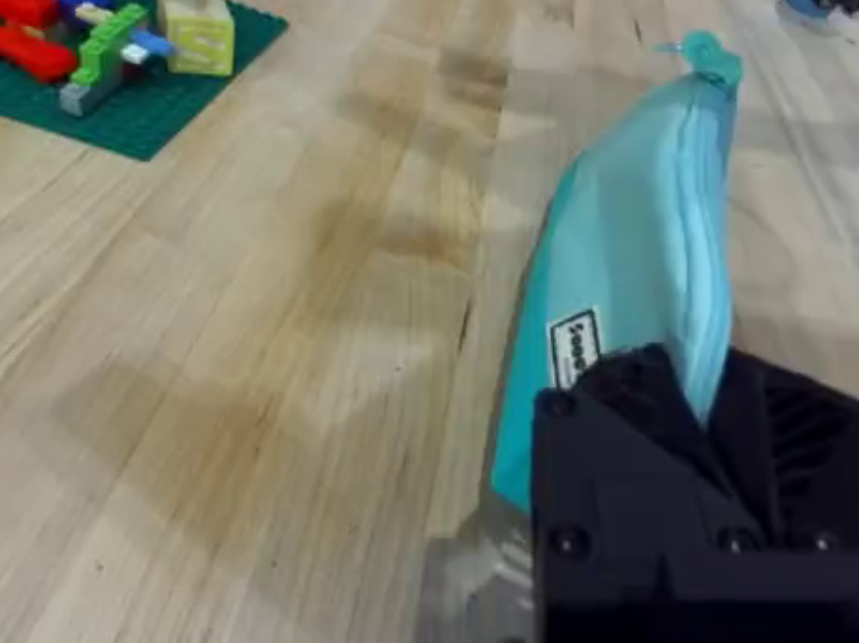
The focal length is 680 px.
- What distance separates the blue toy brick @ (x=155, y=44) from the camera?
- 310 mm
